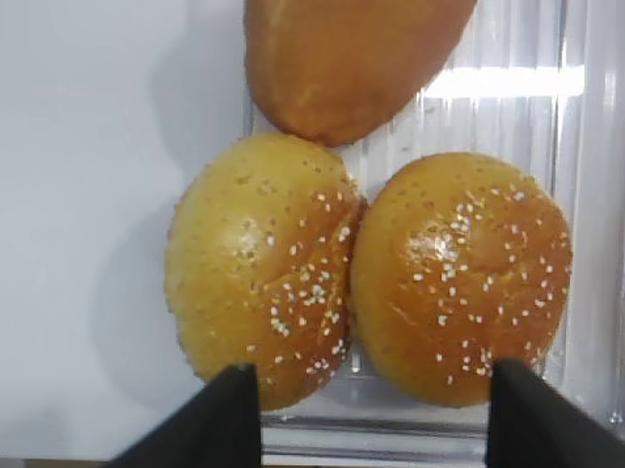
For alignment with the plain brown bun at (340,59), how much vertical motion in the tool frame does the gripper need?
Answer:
up 6.2 cm
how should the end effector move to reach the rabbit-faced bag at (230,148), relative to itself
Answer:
not in frame
